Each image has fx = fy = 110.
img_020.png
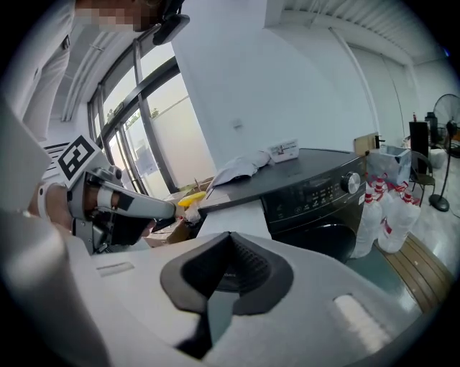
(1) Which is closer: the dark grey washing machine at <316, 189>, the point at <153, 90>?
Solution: dark grey washing machine at <316, 189>
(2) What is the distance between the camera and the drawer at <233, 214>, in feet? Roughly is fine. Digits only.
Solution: 1
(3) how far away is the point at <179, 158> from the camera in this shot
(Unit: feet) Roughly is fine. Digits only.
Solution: 5
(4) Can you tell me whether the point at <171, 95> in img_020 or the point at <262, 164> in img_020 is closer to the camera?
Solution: point at <262, 164> in img_020
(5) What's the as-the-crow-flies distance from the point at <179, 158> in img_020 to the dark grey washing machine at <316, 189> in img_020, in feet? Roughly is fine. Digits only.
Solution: 6
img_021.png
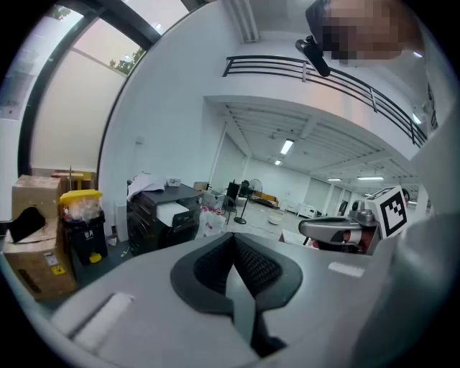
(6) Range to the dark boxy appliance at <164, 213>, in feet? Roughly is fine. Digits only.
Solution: 2
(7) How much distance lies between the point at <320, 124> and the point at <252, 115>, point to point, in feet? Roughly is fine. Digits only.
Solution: 5
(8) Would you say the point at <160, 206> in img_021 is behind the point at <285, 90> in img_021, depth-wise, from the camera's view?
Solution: no
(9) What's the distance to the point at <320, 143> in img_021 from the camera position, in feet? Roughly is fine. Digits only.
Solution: 7
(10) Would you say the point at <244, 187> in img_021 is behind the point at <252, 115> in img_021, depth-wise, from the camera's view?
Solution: yes
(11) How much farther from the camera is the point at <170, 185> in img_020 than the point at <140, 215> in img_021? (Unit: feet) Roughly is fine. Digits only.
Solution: 3
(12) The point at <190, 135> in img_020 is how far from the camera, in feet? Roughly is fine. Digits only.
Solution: 5
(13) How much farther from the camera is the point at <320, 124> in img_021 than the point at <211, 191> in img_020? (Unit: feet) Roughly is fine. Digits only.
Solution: 4
